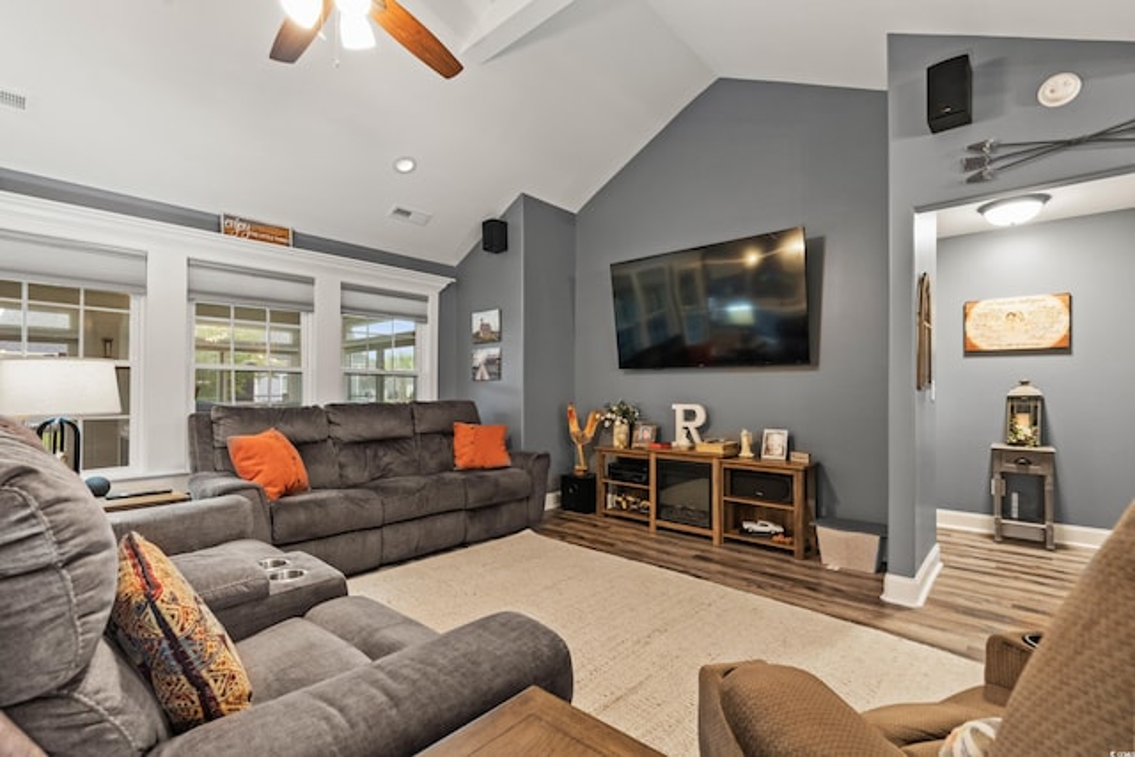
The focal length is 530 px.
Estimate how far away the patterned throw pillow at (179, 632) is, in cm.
99.4
